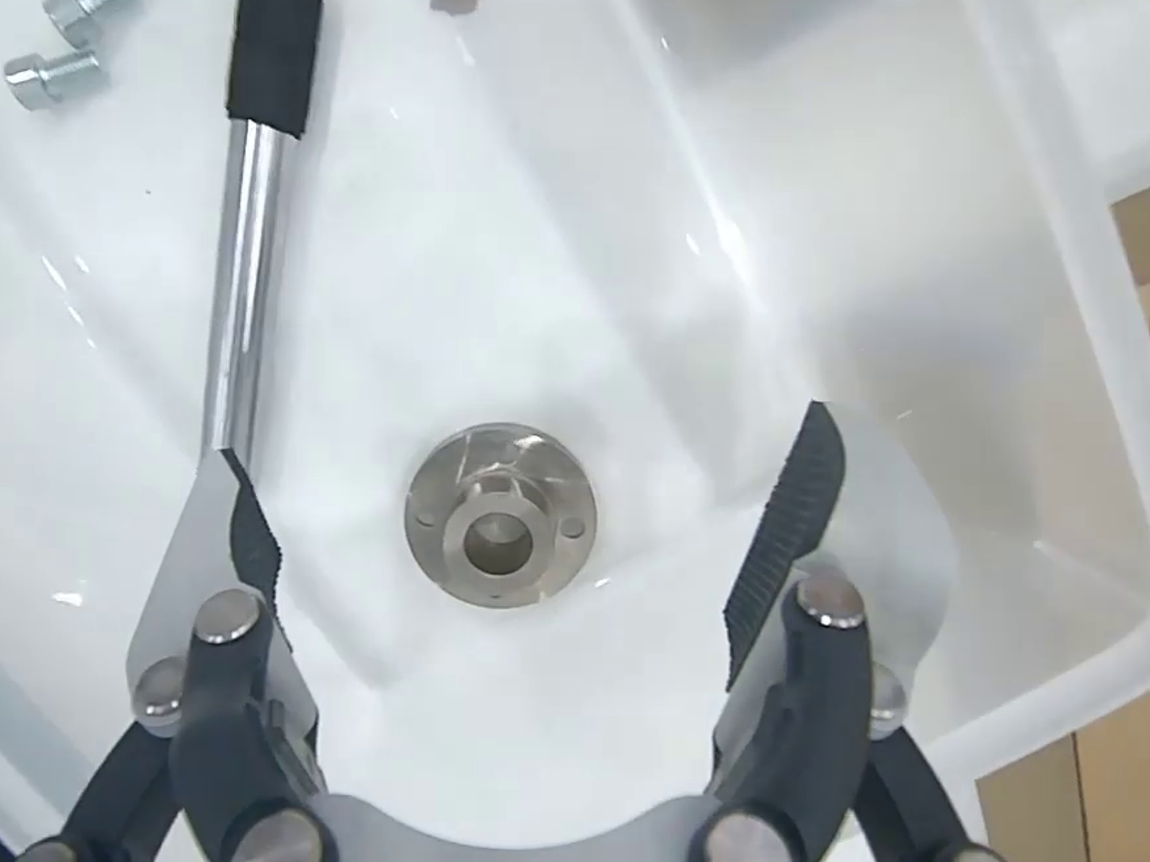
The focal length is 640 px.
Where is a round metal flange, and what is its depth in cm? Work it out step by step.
Pixel: (503, 526)
Edges: (435, 450), (567, 582)
Apparent size = sqrt((567 - 435)^2 + (582 - 450)^2) = 187 px
Actual size ≈ 5.6 cm
Distance = focal length * actual size / apparent size = 640 * 5.6 / 187 = 19.2 cm
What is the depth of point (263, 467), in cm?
19.0
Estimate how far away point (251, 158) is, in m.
0.167
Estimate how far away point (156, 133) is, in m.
0.167
